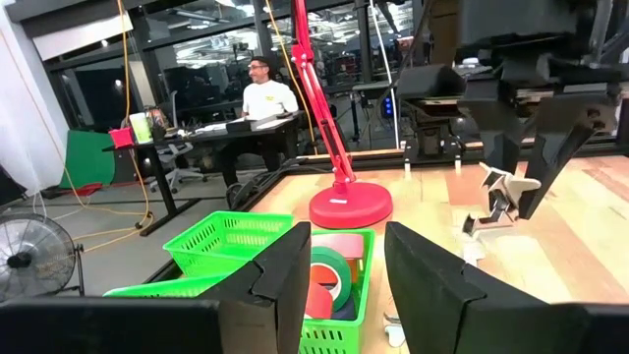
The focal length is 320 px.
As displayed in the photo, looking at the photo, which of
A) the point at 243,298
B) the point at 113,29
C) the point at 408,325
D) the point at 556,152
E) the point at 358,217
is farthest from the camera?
the point at 113,29

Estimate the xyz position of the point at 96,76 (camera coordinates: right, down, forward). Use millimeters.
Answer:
(-2678, -1262, 3822)

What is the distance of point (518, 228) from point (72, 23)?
185.64 inches

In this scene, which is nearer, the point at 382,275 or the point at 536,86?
the point at 536,86

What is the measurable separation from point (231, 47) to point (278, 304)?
425.8cm

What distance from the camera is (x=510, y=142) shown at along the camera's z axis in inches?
8.85

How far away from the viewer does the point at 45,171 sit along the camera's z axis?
3.690 meters

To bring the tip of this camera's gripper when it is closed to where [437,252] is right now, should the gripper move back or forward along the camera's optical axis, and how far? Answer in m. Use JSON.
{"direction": "back", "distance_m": 0.032}

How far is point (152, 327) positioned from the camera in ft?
0.117

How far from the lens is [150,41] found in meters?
3.877

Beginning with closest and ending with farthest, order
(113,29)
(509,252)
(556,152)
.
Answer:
(556,152)
(509,252)
(113,29)

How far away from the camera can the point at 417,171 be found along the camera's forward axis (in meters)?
0.725

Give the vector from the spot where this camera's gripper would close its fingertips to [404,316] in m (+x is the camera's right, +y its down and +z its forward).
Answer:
(0.013, 0.018, -0.024)

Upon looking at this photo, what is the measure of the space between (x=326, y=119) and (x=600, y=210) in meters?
0.427

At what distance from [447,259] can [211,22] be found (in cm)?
441.1

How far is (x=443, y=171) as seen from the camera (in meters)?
0.699

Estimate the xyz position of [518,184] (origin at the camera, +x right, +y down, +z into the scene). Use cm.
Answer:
(13.4, 0.3, 21.0)

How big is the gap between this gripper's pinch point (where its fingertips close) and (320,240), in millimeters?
258

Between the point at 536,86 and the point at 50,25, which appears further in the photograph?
the point at 50,25

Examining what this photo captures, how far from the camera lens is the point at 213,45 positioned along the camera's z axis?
387.1 cm

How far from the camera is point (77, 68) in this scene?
3.785 m

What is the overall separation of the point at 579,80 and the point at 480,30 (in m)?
0.070

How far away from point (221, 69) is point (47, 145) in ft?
7.178

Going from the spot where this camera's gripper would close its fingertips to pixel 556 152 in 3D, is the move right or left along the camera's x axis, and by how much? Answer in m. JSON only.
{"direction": "right", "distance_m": 0.142}

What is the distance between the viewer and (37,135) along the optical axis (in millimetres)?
3600

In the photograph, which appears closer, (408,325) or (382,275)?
(408,325)

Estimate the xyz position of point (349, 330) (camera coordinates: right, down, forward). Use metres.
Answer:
(0.026, 0.121, 0.255)
